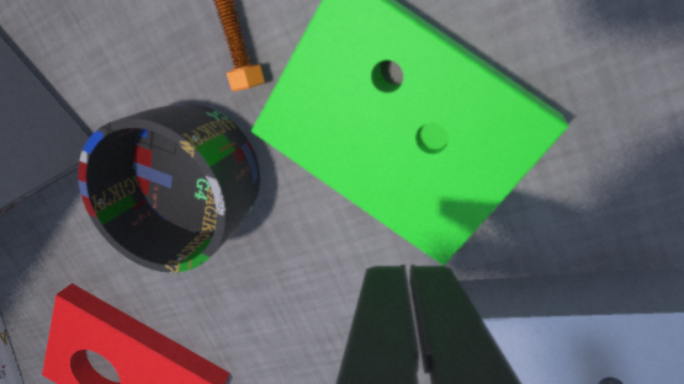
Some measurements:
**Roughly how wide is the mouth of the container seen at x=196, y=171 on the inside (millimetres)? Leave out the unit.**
41

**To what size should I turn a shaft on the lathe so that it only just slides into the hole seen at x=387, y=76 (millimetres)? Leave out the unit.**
8

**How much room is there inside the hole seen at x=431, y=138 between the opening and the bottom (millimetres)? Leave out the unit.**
4

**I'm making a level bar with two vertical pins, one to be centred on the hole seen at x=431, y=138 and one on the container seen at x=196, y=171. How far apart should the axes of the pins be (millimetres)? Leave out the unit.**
78

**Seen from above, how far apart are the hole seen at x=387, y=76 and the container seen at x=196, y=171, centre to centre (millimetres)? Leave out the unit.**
73

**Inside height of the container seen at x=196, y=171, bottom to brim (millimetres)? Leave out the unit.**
19

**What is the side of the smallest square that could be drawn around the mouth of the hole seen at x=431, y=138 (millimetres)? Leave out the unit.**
8

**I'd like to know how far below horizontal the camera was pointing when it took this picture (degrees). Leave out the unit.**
61

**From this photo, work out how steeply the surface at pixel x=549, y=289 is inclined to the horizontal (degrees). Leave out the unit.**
90

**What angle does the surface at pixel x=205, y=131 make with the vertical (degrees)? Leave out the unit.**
2

